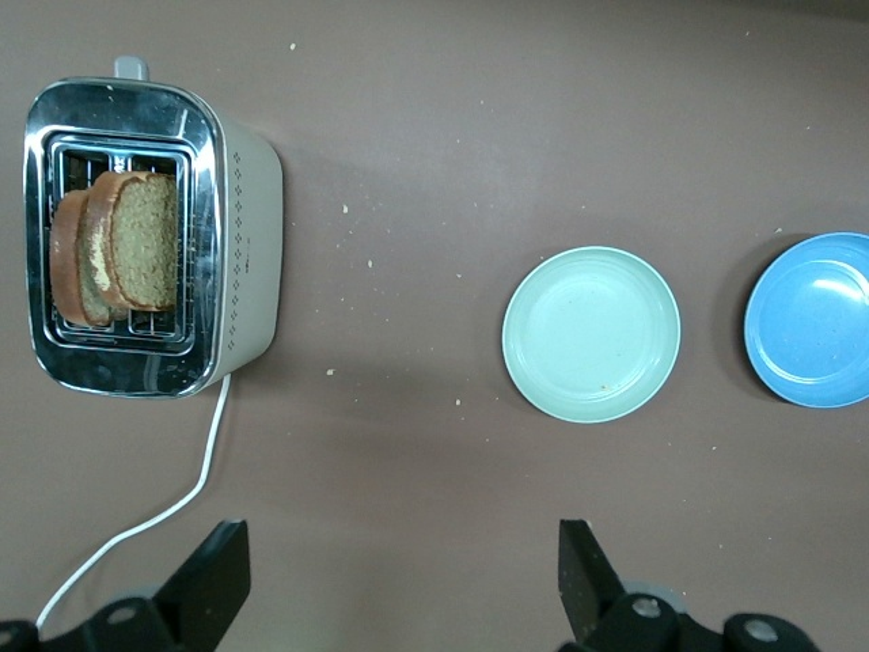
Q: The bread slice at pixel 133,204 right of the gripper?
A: no
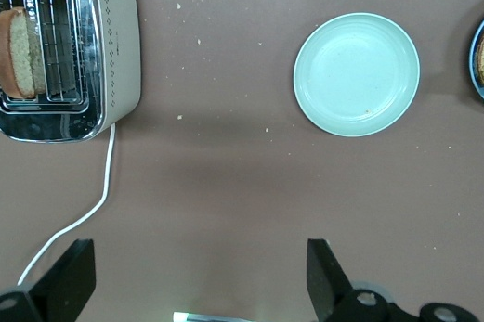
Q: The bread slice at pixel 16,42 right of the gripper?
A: no
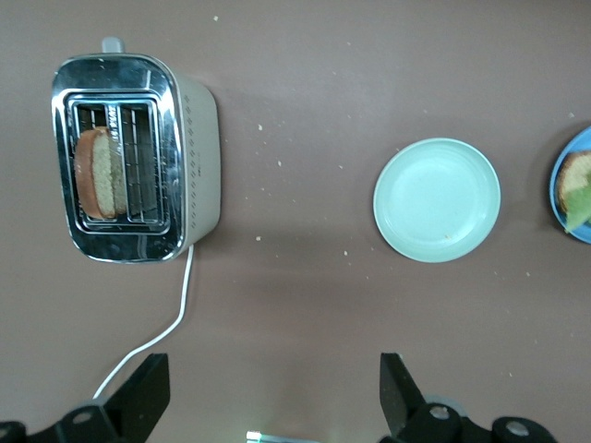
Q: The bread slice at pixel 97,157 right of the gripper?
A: no
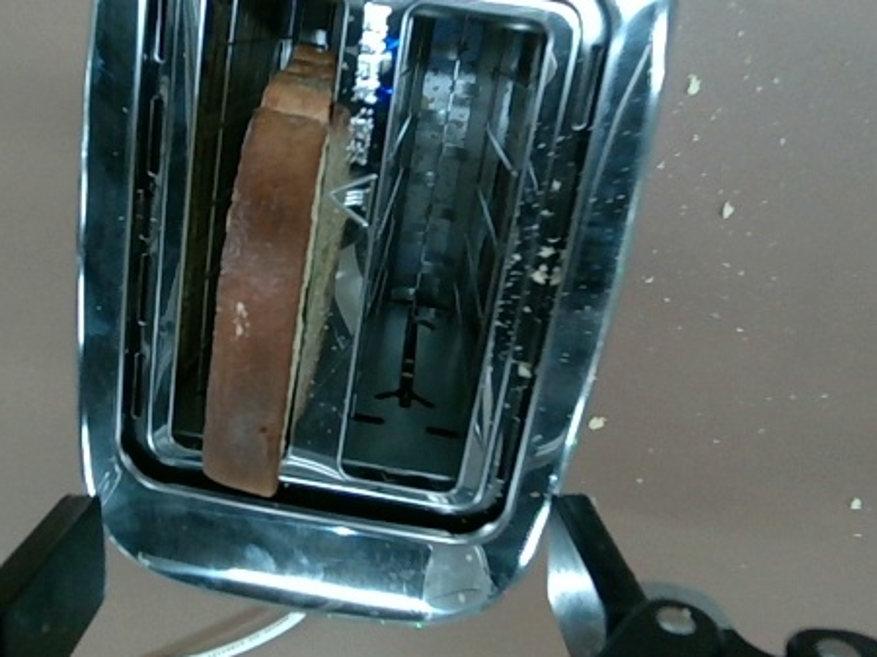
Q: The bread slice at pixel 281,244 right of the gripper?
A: no
